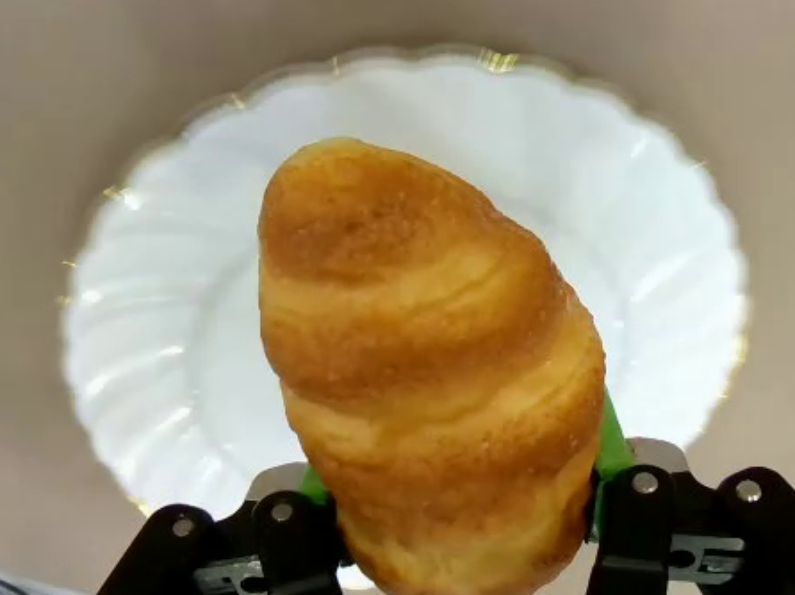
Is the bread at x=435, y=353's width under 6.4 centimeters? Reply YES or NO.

YES

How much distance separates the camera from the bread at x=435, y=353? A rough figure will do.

3 inches from the camera.

